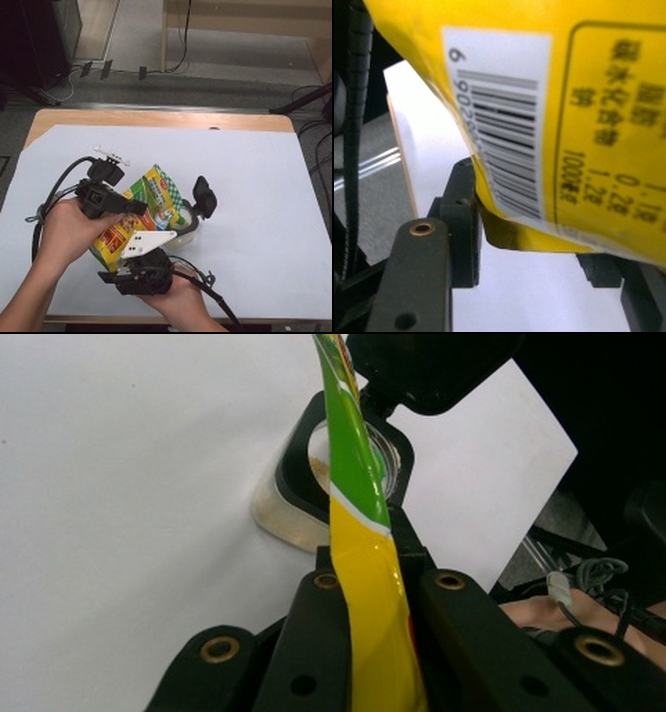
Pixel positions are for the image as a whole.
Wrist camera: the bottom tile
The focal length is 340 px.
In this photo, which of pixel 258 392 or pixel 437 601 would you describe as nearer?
pixel 437 601

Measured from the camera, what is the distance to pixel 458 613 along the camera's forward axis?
6.6cm

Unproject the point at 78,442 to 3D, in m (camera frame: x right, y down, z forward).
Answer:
(-0.157, -0.050, 0.208)

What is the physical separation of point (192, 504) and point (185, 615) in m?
0.07

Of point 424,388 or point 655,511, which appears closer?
point 424,388

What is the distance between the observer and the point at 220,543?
0.23m

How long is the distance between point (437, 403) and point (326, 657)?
182mm

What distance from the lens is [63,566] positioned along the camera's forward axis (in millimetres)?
191

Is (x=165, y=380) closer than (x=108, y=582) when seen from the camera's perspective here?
No

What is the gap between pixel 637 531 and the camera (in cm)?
34.5

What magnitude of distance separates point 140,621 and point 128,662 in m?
0.02

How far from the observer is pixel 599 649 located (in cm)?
6.0

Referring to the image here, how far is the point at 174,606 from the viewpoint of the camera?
21.0 cm

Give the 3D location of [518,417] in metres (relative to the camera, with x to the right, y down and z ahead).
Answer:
(0.221, -0.126, 0.402)

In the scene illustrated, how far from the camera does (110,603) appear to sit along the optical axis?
0.20m

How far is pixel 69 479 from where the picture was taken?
202mm

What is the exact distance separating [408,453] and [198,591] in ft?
0.52
